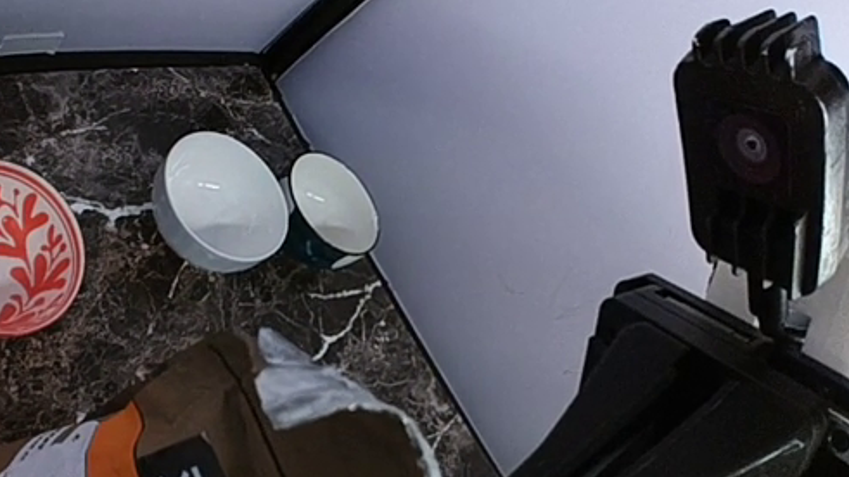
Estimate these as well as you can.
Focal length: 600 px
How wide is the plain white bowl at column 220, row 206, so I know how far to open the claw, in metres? I'd say 0.112 m.
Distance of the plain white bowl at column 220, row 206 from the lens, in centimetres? Its depth is about 48.0 cm.
